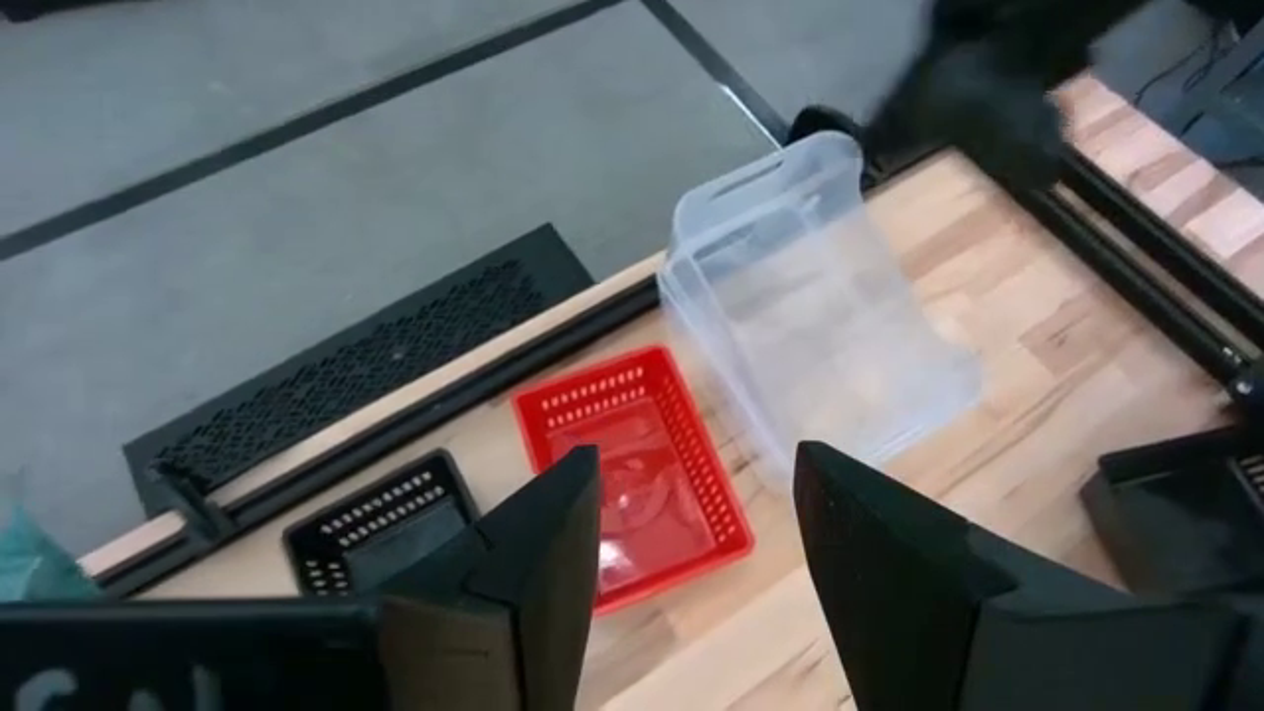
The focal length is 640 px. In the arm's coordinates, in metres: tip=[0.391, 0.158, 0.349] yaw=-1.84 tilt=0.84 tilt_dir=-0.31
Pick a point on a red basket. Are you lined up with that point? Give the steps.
Red basket: pixel (632, 474)
Where the gripper would land if lowered vertically: (630, 642)
Error right in the image ≈ 0.001 m
Error up in the image ≈ 0.112 m
Image right, in the arm's axes = (cos(yaw), sin(yaw)) = (cos(-1.84), sin(-1.84)) = (-0.266, -0.964)
Image up, in the arm's axes = (-sin(yaw), cos(yaw)) = (0.964, -0.266)
Move = error right × image right + error up × image up = 0.001 × (-0.266, -0.964) + 0.112 × (0.964, -0.266) = (0.108, -0.031) m
New position = tip + move = (0.391, 0.158) + (0.108, -0.031) = (0.499, 0.127) m
Distance to move = √(0.108² + (-0.031)²) = 0.112 m
Lined up (within 0.02 m)? 0.112 ≥ 0.02, so no
